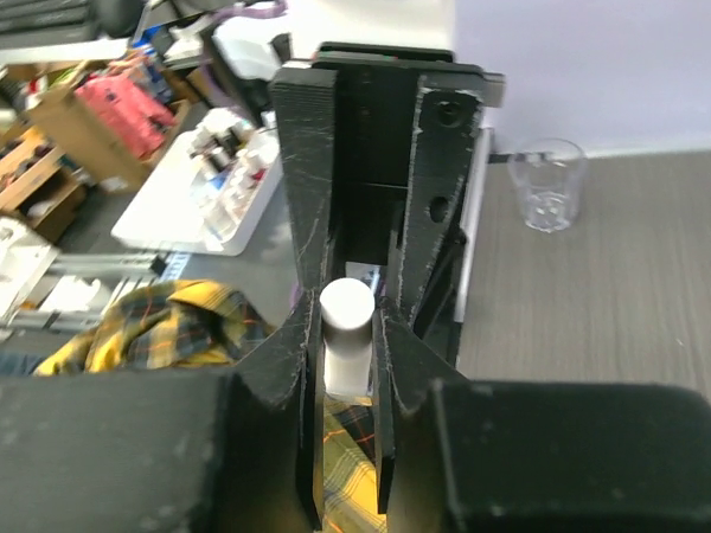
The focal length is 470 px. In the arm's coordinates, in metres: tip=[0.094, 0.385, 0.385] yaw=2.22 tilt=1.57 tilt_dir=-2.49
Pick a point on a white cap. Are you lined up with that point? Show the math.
White cap: pixel (346, 308)
Going straight down, the gripper lands at: (478, 517)
Offset right in the picture ≈ 0.005 m (measured in the arm's xy plane; from this camera angle, the point appears left of the landing spot)
Offset up in the picture ≈ -0.014 m (measured in the arm's xy plane; from this camera angle, the point appears above the landing spot)
Picture right, in the arm's axes = (cos(yaw), sin(yaw)) = (cos(2.22), sin(2.22)) = (-0.605, 0.797)
Picture up, in the arm's axes = (-sin(yaw), cos(yaw)) = (-0.797, -0.605)
Move = offset right × picture right + offset up × picture up = 0.005 × (-0.605, 0.797) + (-0.014) × (-0.797, -0.605) = (0.008, 0.012) m
New position = tip + move = (0.094, 0.385) + (0.008, 0.012) = (0.102, 0.397) m
Length of the move = √(0.008² + 0.012²) = 0.014 m
Lined up (within 0.02 m)? 0.014 < 0.02, so yes
